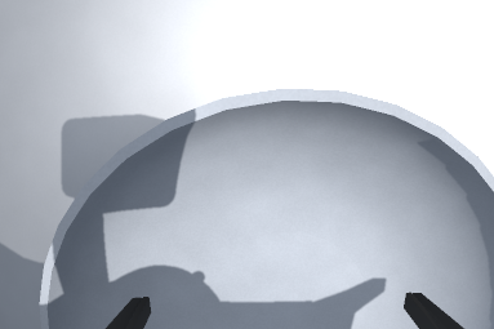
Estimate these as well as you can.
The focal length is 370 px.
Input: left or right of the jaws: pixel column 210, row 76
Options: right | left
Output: left
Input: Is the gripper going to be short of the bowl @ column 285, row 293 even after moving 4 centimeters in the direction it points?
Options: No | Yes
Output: No
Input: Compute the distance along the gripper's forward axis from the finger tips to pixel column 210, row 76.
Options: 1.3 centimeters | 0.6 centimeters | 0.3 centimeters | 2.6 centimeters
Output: 2.6 centimeters
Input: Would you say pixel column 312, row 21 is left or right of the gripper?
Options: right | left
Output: right
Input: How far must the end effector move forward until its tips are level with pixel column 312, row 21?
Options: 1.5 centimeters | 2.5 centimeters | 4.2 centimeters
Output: 2.5 centimeters
